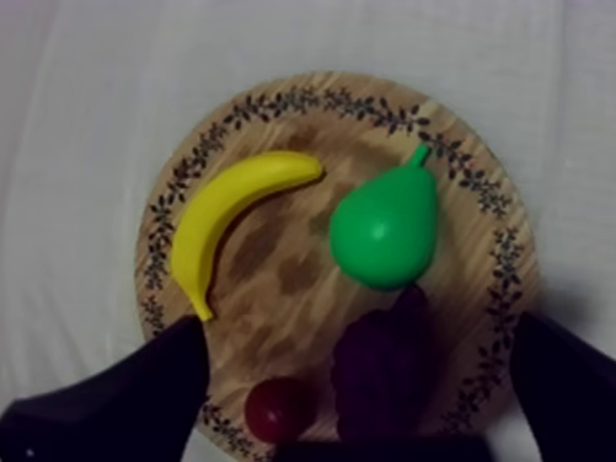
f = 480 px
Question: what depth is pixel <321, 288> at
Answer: About 35.6 cm

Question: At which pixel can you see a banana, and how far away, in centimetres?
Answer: <202, 224>, 35.5 cm

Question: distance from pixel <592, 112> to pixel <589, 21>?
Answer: About 7.5 cm

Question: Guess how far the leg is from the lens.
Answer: Not in this picture

